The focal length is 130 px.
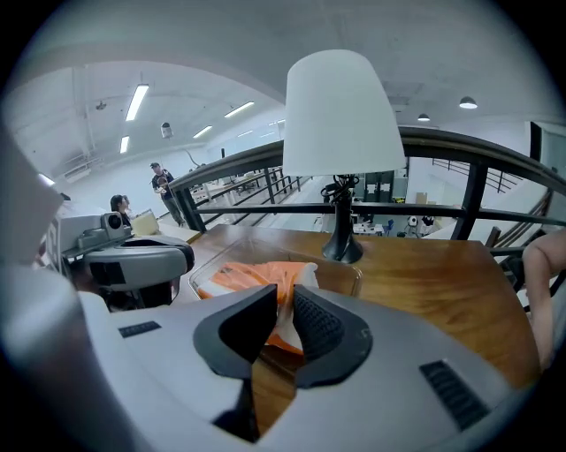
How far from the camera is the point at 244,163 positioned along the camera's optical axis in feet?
1.44

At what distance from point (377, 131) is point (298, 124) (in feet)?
0.32

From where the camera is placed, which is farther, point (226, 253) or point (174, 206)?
point (174, 206)

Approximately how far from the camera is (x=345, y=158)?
127mm

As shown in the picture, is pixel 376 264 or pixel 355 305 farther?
pixel 376 264

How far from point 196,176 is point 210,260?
0.46 m

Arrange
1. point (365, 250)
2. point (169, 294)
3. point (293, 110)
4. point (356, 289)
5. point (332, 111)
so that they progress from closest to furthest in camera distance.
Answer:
point (169, 294)
point (332, 111)
point (293, 110)
point (356, 289)
point (365, 250)

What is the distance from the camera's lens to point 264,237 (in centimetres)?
40.6

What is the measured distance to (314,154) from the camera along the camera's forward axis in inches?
5.68

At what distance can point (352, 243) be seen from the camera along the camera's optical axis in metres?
0.26

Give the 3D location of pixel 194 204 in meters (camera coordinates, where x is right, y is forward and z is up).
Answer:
(-0.581, 0.771, 0.121)

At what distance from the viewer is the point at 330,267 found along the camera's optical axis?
0.843ft

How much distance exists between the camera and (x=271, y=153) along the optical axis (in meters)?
0.38

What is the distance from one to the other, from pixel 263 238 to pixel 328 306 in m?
0.34

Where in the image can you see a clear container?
(340, 272)

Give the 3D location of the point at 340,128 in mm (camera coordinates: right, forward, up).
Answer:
(62, 121, 103)

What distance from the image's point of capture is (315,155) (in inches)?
5.67

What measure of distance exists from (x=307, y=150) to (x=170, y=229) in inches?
30.91
